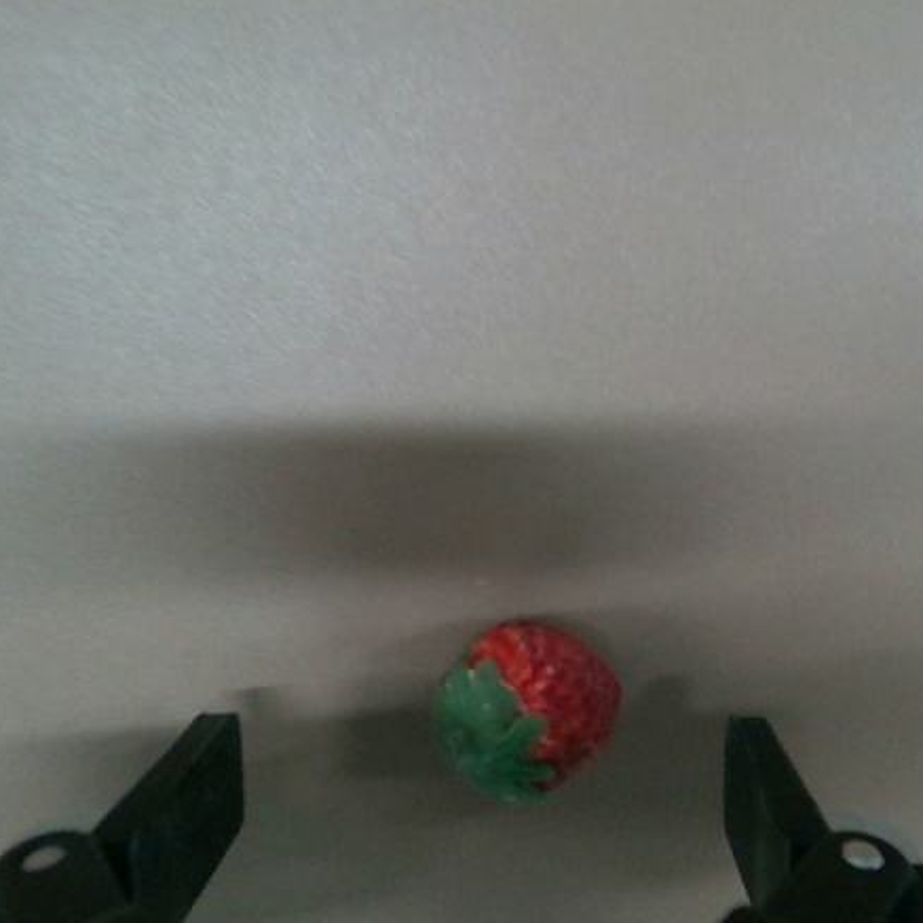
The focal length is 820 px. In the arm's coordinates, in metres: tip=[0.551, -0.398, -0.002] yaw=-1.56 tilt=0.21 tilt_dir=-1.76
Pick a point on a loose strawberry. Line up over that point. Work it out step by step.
Loose strawberry: pixel (531, 708)
Going straight down, the gripper lands at: (485, 734)
Error right in the image ≈ 0.006 m
Error up in the image ≈ 0.013 m
Image right, in the arm's axes = (cos(yaw), sin(yaw)) = (cos(-1.56), sin(-1.56)) = (0.011, -1.000)
Image up, in the arm's axes = (-sin(yaw), cos(yaw)) = (1.000, 0.011)
Move = error right × image right + error up × image up = 0.006 × (0.011, -1.000) + 0.013 × (1.000, 0.011) = (0.013, -0.006) m
New position = tip + move = (0.551, -0.398) + (0.013, -0.006) = (0.564, -0.404) m
Distance to move = √(0.013² + (-0.006)²) = 0.014 m
Lined up already (within 0.02 m)? 0.014 < 0.02, so yes
